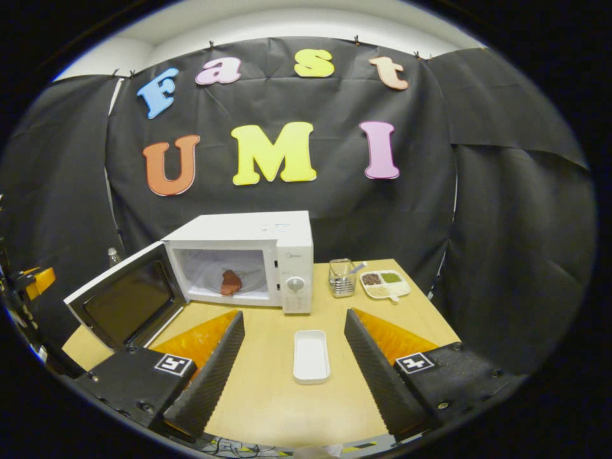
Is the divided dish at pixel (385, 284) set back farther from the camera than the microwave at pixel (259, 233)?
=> Yes.
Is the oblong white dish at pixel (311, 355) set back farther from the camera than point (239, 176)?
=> No.
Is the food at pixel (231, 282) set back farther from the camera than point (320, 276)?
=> No.
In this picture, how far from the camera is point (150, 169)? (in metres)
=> That's 0.696 m.
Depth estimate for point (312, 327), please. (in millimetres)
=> About 467 mm from the camera.
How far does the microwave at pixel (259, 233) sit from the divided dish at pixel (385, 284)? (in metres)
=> About 0.454 m apart.
